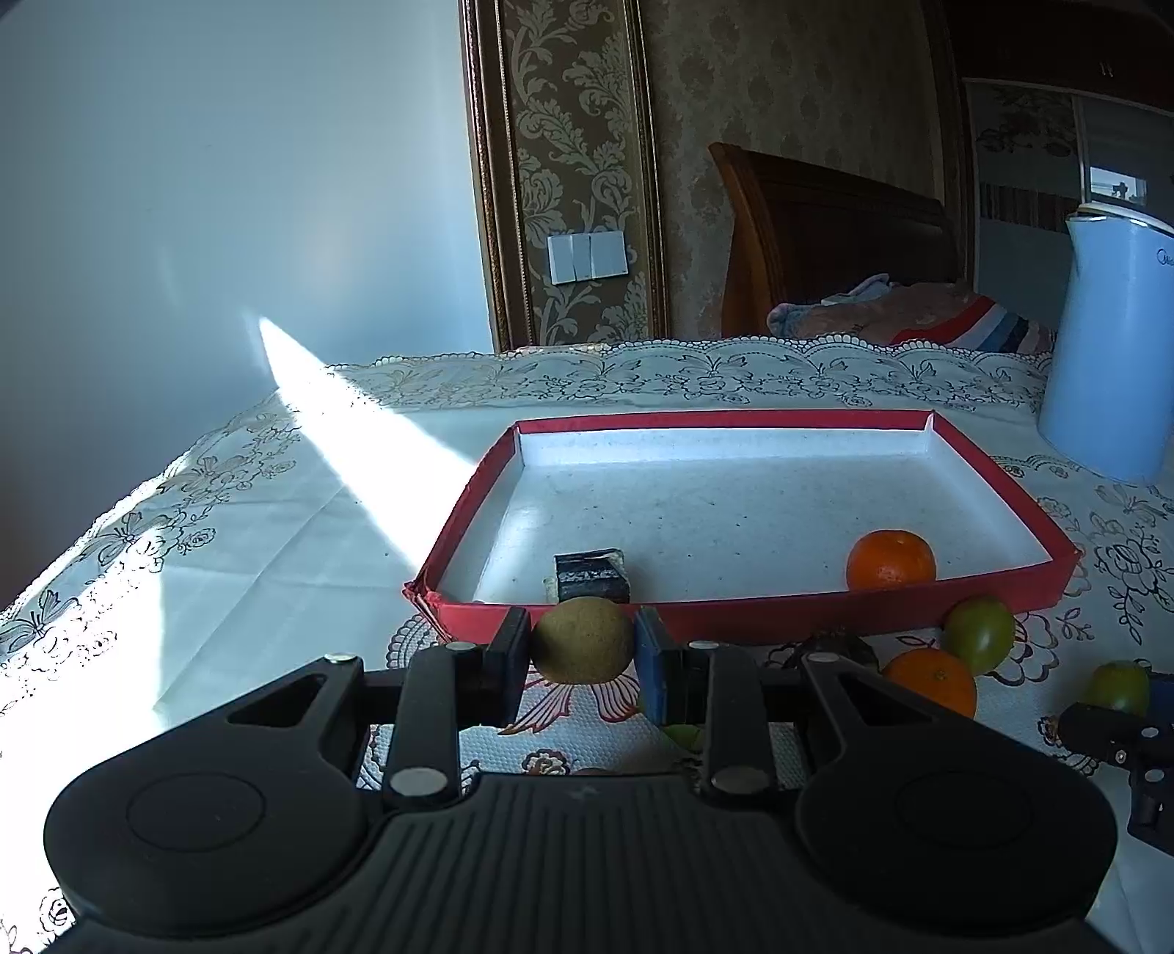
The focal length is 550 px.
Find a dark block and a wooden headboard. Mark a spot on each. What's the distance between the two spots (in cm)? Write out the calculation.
Dark block: at (591, 578), depth ≈ 22.1 cm
Wooden headboard: at (830, 235), depth ≈ 130.0 cm
Difference in the image plane ≈ 101.6 cm
Depth difference = 130.0 − 22.1 = 107.9 cm
Total distance = √(difference in the image plane² + depth difference²) = √(101.6² + 107.9²) = 148.2 cm
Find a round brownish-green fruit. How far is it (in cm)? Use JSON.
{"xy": [584, 641], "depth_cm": 13.8}
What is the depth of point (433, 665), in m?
0.095
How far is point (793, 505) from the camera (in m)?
0.312
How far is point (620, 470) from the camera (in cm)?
37.0
